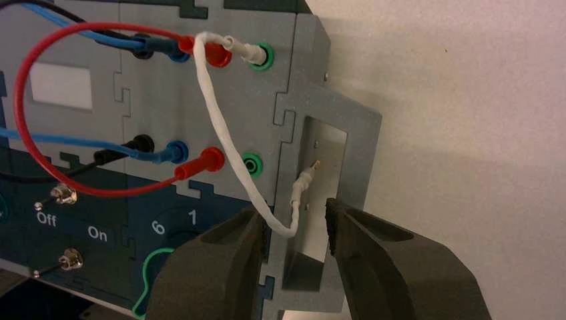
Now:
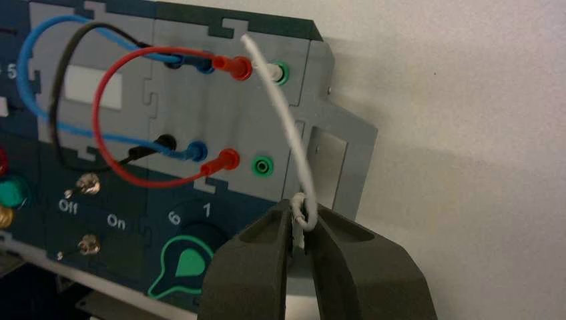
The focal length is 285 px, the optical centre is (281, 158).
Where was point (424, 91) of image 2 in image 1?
[434, 71]
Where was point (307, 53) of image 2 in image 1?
[293, 29]
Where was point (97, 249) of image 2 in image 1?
[79, 264]
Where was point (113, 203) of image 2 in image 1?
[92, 213]
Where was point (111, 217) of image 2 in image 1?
[92, 228]
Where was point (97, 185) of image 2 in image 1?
[73, 194]
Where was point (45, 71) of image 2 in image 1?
[8, 71]
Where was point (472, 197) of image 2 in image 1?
[494, 190]
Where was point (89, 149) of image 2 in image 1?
[62, 154]
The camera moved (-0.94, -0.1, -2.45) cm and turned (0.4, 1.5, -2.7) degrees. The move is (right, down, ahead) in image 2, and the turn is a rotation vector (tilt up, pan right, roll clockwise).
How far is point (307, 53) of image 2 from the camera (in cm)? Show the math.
Match in image 1: (293, 29)
Lens distortion: small
Corrected for the turn = (293, 29) rotated by (-0.4, -1.5, 2.7) degrees = (291, 32)
Disparity in y = 32 - 53 = -21 px
Pixels from centre = 32 - 158 = -126 px
Depth = (focal length * move down - pixels from centre * move ahead) / disparity = (285 * (-0.1) - (-126) * (-2.45)) / (-21) = (-28.5 - 308.7) / (-21) = -337.2 / (-21) = 16.1 cm
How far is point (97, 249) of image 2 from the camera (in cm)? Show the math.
Match in image 1: (79, 264)
Lens distortion: small
Corrected for the turn = (79, 264) rotated by (-0.4, -1.5, 2.7) degrees = (62, 258)
Disparity in x = 62 - 97 = -35 px
Pixels from centre = 62 - 281 = -219 px
Depth = (focal length * move right - pixels from centre * move ahead) / disparity = (285 * (-0.94) - (-219) * (-2.45)) / (-35) = (-267.9 - 536.55) / (-35) = -804.45 / (-35) = 23.0 cm
